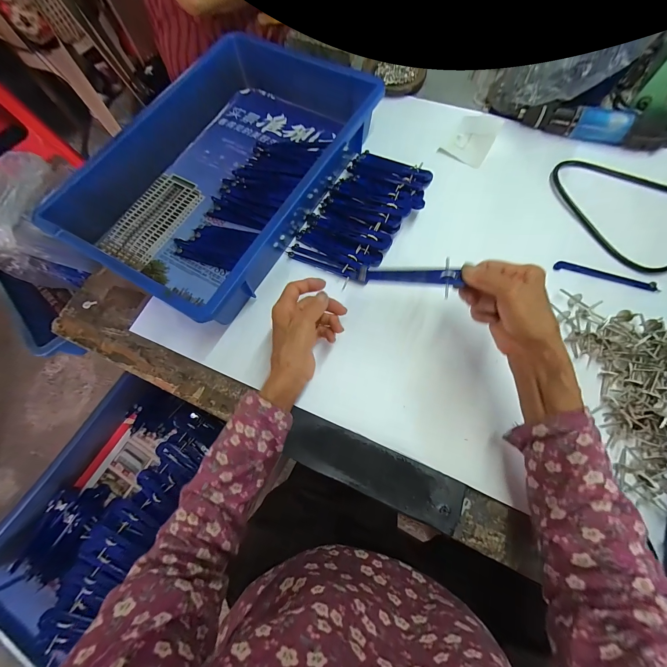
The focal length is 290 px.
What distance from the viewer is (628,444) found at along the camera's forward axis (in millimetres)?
322

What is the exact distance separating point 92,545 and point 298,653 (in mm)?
381

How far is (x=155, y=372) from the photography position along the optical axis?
1.216ft

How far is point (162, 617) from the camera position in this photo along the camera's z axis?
0.190 metres

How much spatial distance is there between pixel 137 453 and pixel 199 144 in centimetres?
54.9

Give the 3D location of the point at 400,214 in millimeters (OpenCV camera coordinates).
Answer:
(91, -161, 390)

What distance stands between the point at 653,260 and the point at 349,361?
0.438 m

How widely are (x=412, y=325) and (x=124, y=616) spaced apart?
366 mm

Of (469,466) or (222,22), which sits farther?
(222,22)

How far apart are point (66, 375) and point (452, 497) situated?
141.5cm

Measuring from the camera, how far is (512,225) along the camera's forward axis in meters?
0.424

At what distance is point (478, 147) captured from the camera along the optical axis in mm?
471

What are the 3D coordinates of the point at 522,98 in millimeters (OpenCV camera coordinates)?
(302, -375, 461)

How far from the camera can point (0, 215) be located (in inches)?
13.82

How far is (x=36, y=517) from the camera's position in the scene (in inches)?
17.84

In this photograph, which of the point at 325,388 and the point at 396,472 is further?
the point at 325,388

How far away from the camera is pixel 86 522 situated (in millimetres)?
460

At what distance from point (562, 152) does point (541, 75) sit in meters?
0.115

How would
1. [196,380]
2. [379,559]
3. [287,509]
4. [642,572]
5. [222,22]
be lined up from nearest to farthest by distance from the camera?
[642,572] → [379,559] → [196,380] → [287,509] → [222,22]

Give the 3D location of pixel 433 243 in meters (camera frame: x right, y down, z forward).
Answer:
(0.148, -0.134, 0.429)

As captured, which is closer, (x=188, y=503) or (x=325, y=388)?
(x=188, y=503)

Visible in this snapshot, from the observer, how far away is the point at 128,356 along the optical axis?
0.376 meters

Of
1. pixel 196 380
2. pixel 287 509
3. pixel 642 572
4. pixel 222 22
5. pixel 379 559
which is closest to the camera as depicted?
pixel 642 572
